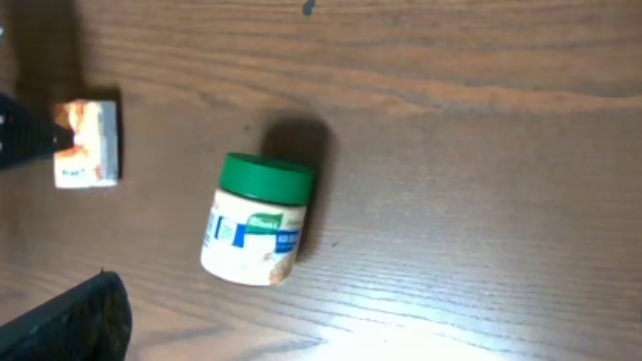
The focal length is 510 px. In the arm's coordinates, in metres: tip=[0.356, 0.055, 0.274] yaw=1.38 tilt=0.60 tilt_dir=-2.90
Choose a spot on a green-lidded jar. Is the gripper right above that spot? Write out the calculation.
Green-lidded jar: pixel (265, 185)
Where the gripper would land: (488, 217)
Gap right in the image ≈ -0.145 m
Gap up in the image ≈ 0.023 m
Image right, in the arm's axes = (cos(yaw), sin(yaw)) = (cos(1.38), sin(1.38)) = (0.190, 0.982)
Image up, in the arm's axes = (-sin(yaw), cos(yaw)) = (-0.982, 0.190)
Move = gap right * image right + gap up * image up = -0.145 * (0.190, 0.982) + 0.023 * (-0.982, 0.190) = (-0.050, -0.138) m
Goal = tip + move = (0.356, 0.055) + (-0.050, -0.138) = (0.306, -0.083) m
Length of the move = sqrt((-0.050)^2 + (-0.138)^2) = 0.147 m
Lined up (within 0.02 m)? 0.147 >= 0.02, so no
